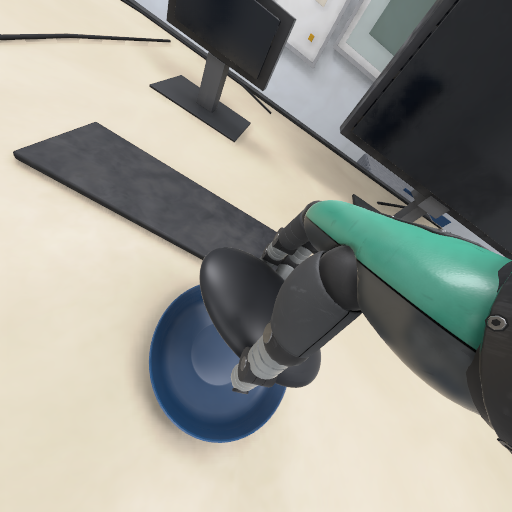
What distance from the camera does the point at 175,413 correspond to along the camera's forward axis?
259mm

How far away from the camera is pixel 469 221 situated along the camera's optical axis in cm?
76.5

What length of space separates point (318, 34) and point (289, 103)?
57.8cm

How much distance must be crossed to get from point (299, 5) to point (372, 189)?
1.915m

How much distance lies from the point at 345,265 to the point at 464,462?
73.3 centimetres

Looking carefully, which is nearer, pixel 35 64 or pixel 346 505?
pixel 346 505

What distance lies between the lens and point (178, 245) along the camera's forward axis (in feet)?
1.377

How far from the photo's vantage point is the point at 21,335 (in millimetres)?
262

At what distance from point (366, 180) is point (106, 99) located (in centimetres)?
123.6

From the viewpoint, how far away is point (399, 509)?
1.168 feet

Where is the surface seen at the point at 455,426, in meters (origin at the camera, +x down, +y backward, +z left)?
(0.417, -0.516, -0.488)

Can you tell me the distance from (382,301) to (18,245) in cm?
45.8

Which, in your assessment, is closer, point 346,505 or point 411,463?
point 346,505

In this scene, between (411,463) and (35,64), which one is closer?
(411,463)

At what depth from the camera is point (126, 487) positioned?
236 mm

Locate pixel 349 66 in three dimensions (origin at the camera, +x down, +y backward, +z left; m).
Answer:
(-1.838, -2.046, -0.907)

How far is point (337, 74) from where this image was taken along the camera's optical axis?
210.7 cm

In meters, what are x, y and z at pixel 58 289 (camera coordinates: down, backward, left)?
(0.048, -0.303, 0.283)

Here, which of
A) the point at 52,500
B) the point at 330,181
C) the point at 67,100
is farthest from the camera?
the point at 330,181

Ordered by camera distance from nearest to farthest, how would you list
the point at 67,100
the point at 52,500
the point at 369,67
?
the point at 52,500
the point at 67,100
the point at 369,67

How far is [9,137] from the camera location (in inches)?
15.28

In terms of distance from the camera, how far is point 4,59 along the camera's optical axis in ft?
1.572

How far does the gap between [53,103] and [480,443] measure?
130.0 centimetres
